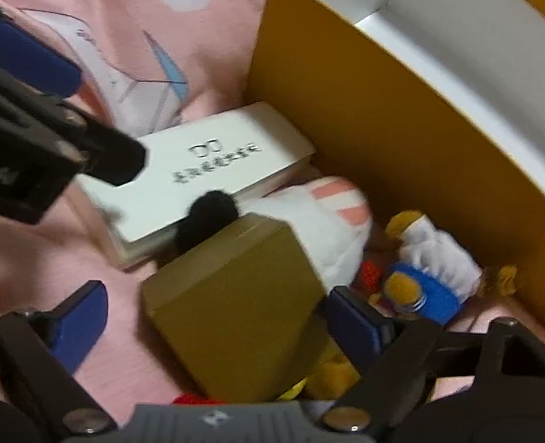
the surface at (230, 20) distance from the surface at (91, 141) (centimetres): 17.1
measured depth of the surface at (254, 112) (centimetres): 27.5
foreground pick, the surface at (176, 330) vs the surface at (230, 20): surface at (176, 330)
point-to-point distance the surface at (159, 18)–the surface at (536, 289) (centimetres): 26.2
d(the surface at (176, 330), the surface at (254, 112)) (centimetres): 17.8
